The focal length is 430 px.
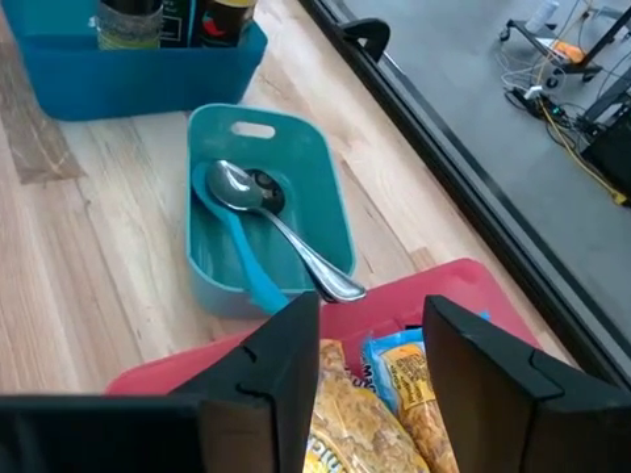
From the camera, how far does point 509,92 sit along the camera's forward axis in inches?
107.07

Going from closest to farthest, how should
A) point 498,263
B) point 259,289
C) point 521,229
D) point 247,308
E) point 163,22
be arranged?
point 259,289, point 247,308, point 163,22, point 498,263, point 521,229

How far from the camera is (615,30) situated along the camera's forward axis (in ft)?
9.383

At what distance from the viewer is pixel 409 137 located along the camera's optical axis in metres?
0.475

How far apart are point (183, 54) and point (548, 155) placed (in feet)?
8.533

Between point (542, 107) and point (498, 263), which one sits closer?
point (498, 263)

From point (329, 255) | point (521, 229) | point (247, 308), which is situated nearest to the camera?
point (247, 308)

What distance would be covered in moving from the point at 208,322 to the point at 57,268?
0.325 feet

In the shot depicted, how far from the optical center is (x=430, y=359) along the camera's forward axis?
97 mm

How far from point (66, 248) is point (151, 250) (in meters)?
0.051

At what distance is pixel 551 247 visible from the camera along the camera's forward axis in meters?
1.959

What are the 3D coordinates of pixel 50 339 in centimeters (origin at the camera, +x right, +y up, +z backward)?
(-15.1, -5.9, -24.9)

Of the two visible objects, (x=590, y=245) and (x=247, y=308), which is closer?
(x=247, y=308)

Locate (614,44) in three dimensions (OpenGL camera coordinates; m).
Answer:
(2.206, 1.420, -3.034)

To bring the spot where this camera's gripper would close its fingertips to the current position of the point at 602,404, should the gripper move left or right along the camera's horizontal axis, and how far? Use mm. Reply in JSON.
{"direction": "right", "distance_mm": 22}

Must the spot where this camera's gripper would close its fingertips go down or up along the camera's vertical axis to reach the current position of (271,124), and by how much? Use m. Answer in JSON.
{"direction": "up", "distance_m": 0.108}

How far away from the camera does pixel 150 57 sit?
32.2cm

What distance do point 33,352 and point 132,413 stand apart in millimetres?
256

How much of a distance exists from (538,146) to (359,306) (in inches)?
103.28

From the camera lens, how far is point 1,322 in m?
0.246

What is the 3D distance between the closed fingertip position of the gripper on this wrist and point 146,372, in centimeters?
13.0

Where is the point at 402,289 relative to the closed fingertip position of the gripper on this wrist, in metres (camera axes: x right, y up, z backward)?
(0.041, -0.015, -0.164)

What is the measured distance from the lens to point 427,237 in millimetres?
399

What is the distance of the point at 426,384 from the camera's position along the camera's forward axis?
0.248m

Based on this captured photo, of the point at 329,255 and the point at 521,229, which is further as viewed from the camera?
the point at 521,229

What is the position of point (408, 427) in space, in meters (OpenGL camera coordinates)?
(0.053, -0.108, -0.239)

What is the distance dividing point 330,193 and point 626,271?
230.8cm
